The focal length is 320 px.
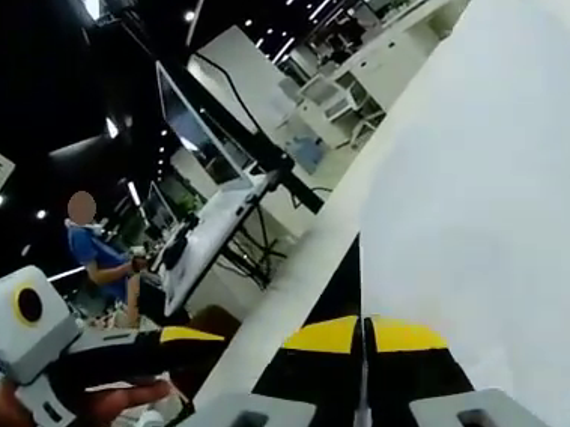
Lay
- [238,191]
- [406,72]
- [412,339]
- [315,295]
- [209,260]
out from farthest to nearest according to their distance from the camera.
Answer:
[406,72] → [238,191] → [209,260] → [315,295] → [412,339]

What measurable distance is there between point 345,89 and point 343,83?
0.141 m

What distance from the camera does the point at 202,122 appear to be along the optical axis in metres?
0.440

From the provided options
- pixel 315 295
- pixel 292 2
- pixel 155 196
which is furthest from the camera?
pixel 292 2

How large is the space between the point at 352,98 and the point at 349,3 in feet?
9.840

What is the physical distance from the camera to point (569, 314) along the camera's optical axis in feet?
0.380

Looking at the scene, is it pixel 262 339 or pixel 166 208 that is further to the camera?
pixel 166 208

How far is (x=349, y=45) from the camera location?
175.92 inches

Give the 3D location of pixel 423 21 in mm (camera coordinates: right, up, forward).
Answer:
(1149, 1691, 2227)

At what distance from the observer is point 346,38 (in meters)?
4.448

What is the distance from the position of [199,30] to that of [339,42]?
2263mm

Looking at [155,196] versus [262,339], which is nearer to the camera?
[262,339]

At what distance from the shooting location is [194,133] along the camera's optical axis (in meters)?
0.518

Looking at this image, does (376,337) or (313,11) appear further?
(313,11)

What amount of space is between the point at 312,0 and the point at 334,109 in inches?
120.07

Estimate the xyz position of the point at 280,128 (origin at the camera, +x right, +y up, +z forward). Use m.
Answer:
(-0.083, 1.171, 4.324)

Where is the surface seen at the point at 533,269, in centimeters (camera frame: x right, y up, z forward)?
(15.4, -4.1, 15.5)

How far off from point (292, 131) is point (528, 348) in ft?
14.072

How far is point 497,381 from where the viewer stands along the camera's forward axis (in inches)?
5.25

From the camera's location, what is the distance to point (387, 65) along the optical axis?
2.330 meters

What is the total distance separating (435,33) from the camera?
230.7 centimetres

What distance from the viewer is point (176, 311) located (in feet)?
1.410

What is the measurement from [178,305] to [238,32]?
16.692 ft
